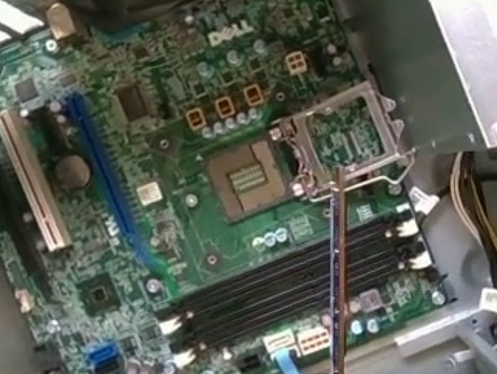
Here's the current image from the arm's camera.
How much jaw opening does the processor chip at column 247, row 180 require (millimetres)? 41 mm
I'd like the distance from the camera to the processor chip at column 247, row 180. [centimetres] 37 cm
